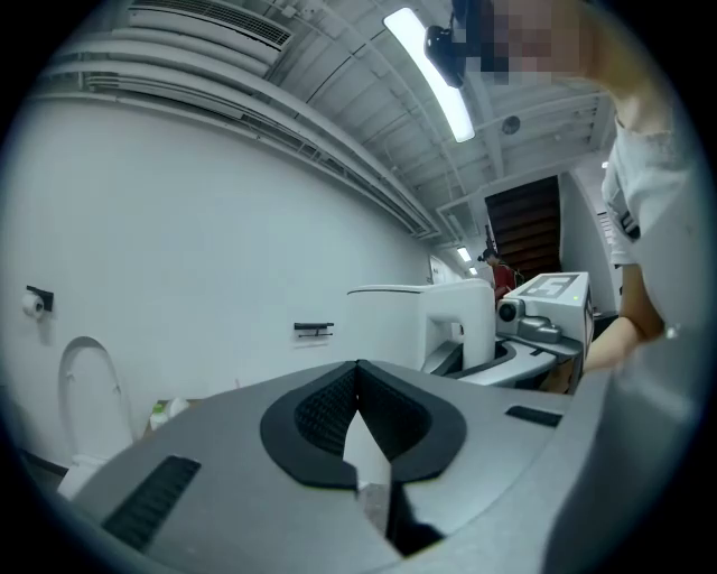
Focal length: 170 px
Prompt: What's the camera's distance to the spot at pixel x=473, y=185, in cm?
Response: 188.8 centimetres.

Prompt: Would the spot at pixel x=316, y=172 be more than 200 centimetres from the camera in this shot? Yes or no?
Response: No.

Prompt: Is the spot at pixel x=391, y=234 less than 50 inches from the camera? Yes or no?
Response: No.

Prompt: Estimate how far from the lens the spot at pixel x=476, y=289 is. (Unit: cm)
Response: 12.4 centimetres.

